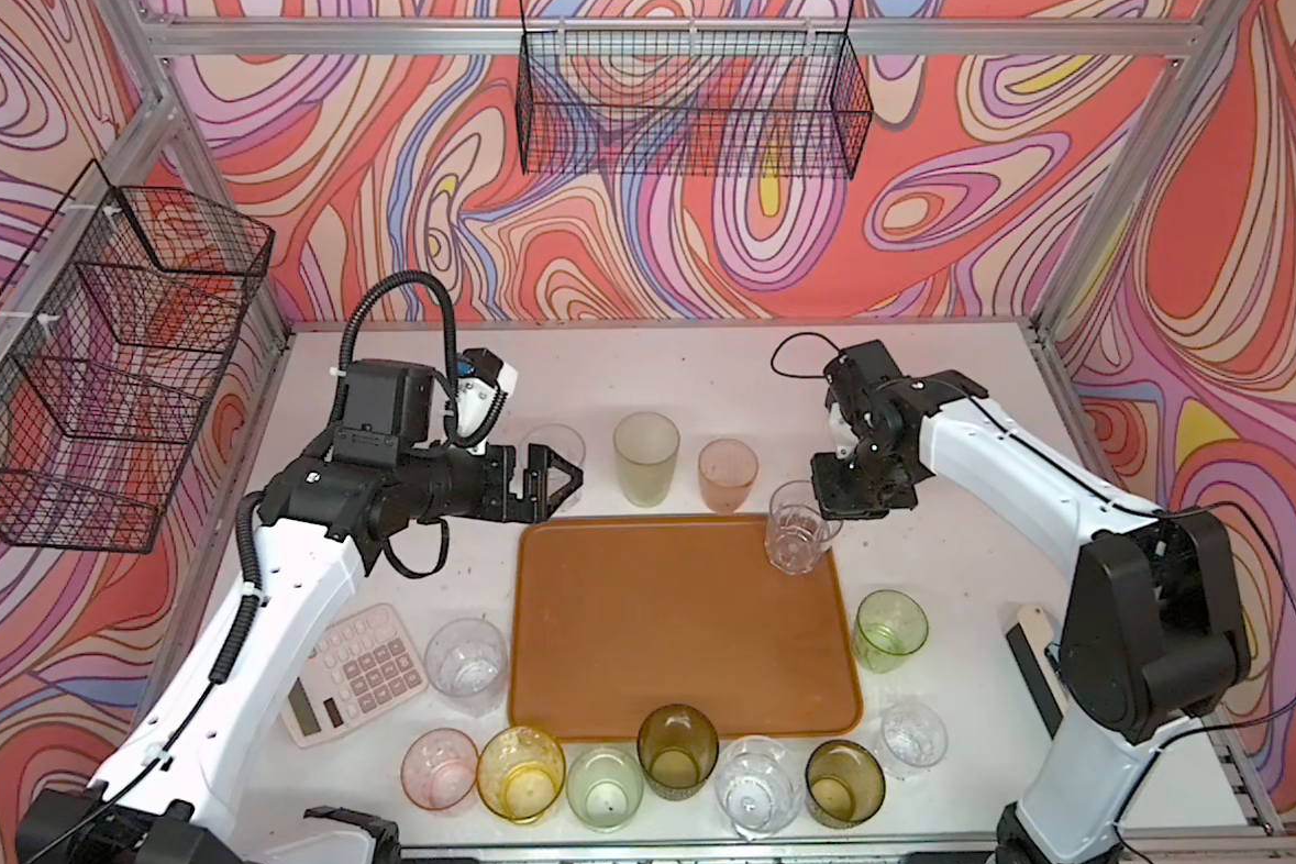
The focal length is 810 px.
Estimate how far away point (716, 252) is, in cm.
117.8
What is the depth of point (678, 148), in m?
1.058
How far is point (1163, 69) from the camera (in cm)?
95.9
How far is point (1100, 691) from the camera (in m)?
0.514
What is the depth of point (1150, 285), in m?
1.041
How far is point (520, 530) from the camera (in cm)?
100.3
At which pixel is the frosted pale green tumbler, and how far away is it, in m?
(649, 440), 0.977 m
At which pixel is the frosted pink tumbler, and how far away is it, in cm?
(727, 467), 101.8 cm
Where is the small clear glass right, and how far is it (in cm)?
(912, 739), 83.4 cm
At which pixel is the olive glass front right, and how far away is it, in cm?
(844, 785), 81.6 cm
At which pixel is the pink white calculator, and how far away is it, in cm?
(365, 664), 88.1 cm
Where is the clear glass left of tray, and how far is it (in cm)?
(465, 661), 89.6 cm
